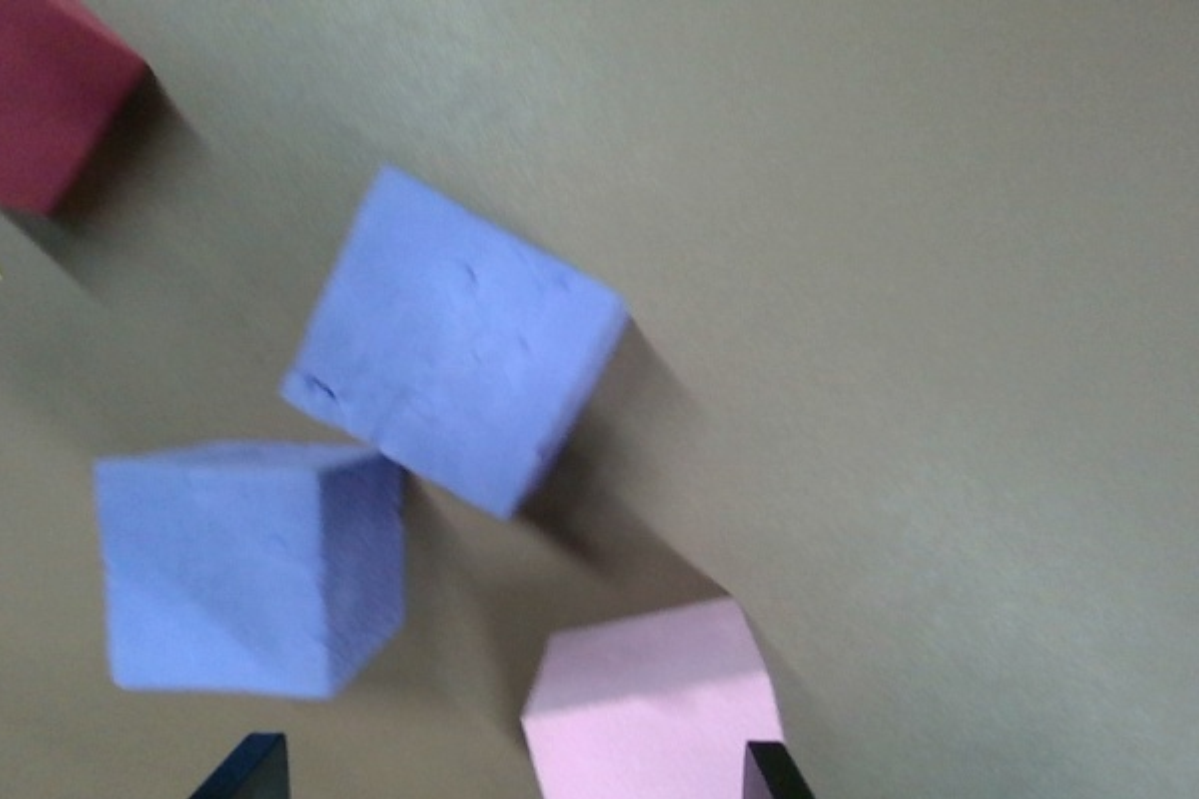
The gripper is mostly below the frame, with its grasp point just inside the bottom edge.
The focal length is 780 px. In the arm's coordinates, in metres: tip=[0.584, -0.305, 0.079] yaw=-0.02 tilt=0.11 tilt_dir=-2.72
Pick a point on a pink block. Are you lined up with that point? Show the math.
Pink block: at (646, 708)
Going straight down, the gripper lands at: (531, 733)
Error right in the image ≈ 0.028 m
Error up in the image ≈ 0.008 m
Image right, in the arm's axes = (cos(yaw), sin(yaw)) = (cos(-0.02), sin(-0.02)) = (1.000, -0.020)
Image up, in the arm's axes = (-sin(yaw), cos(yaw)) = (0.020, 1.000)
Move = error right × image right + error up × image up = 0.028 × (1.000, -0.020) + 0.008 × (0.020, 1.000) = (0.028, 0.007) m
Target = tip + move = (0.584, -0.305) + (0.028, 0.007) = (0.612, -0.298) m
Distance to move = √(0.028² + 0.007²) = 0.029 m
Lined up (within 0.02 m)? 0.029 ≥ 0.02, so no
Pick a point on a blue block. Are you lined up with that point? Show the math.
Blue block: at (460, 348)
Going straight down, the gripper lands at: (531, 733)
Error right in the image ≈ -0.014 m
Error up in the image ≈ 0.092 m
Image right, in the arm's axes = (cos(yaw), sin(yaw)) = (cos(-0.02), sin(-0.02)) = (1.000, -0.020)
Image up, in the arm's axes = (-sin(yaw), cos(yaw)) = (0.020, 1.000)
Move = error right × image right + error up × image up = -0.014 × (1.000, -0.020) + 0.092 × (0.020, 1.000) = (-0.012, 0.092) m
Target = tip + move = (0.584, -0.305) + (-0.012, 0.092) = (0.572, -0.213) m
Distance to move = √((-0.012)² + 0.092²) = 0.093 m
Lined up (within 0.02 m)? 0.093 ≥ 0.02, so no
